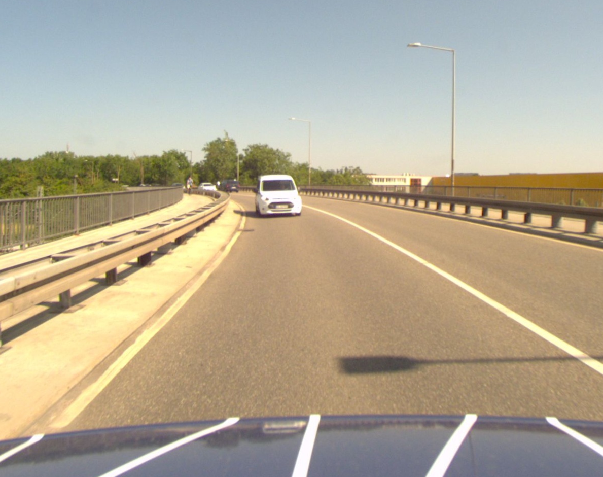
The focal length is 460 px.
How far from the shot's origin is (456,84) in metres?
24.2

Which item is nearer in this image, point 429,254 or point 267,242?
point 429,254

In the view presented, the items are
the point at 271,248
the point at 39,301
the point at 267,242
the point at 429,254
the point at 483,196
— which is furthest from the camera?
the point at 483,196

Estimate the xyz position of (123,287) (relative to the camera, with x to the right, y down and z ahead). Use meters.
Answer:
(-2.59, 0.69, 6.96)

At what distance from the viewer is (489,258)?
9.53m

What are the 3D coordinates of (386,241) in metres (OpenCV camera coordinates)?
(2.28, 0.06, 12.24)

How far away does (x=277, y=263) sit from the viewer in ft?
30.9

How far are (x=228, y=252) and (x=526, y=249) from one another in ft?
22.4

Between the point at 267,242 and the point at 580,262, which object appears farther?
the point at 267,242

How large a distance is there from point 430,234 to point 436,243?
197cm

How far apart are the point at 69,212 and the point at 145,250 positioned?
5.24 m

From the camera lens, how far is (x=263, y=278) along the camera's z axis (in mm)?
8035

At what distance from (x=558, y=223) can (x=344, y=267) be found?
625cm

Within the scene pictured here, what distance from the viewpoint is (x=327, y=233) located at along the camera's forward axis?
14.3m

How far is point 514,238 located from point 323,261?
599 centimetres

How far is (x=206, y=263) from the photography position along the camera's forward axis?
30.6 ft

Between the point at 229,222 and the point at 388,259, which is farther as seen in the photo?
the point at 229,222

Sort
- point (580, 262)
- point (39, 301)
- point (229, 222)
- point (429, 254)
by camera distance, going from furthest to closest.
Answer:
point (229, 222) > point (429, 254) > point (580, 262) > point (39, 301)

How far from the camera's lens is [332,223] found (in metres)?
17.2

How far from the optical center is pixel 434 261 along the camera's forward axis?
30.7 ft

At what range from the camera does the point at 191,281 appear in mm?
7675

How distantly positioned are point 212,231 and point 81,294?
9184 millimetres

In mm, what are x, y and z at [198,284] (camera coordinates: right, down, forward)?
(-1656, 725, 7685)
